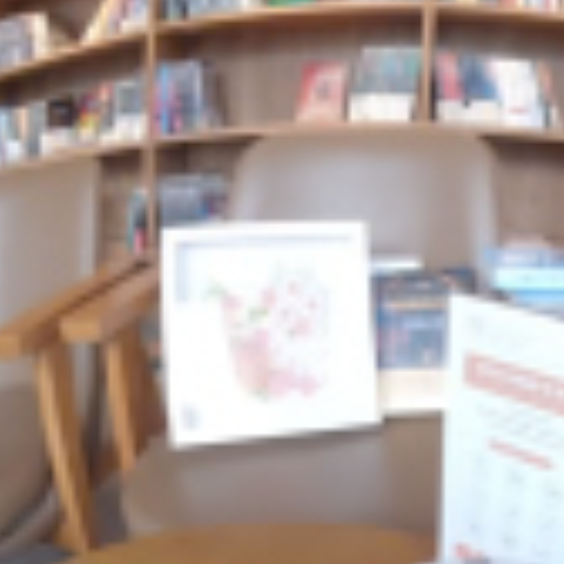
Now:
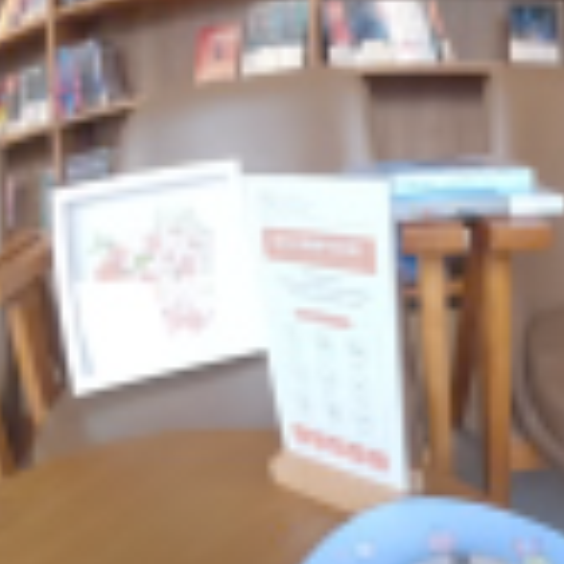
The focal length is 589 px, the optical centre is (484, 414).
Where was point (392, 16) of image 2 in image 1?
[503, 76]
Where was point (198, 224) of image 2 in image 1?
[317, 284]
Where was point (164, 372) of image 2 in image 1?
[271, 433]
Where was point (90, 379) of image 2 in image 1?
[192, 433]
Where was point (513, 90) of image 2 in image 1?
out of view
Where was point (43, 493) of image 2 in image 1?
out of view
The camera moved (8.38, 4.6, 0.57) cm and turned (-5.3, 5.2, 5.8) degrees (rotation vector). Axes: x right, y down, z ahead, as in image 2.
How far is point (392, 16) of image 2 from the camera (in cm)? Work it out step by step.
Same point in image 1: (503, 76)
Lens distortion: too large to triangulate
Depth ≈ 140.8 cm
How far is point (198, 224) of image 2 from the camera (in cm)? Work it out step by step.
Same point in image 1: (317, 284)
Lens distortion: too large to triangulate
Depth ≈ 71.7 cm
